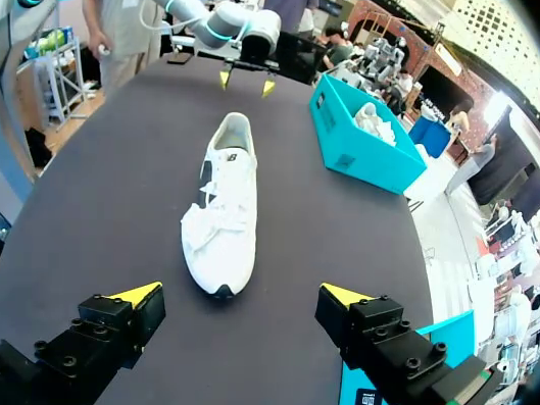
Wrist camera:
If the robot picked up the white shoe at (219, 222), would it need to carry it left or right to reach the shoebox?
right
To reach the white shoe in this image, which way should the shoebox go vertically?
down
Is the white shoe less than 7 cm in width? (Y/N)
N
To get to the white shoe, which way along the depth axis does the shoebox move, closer to the camera or farther from it?
closer
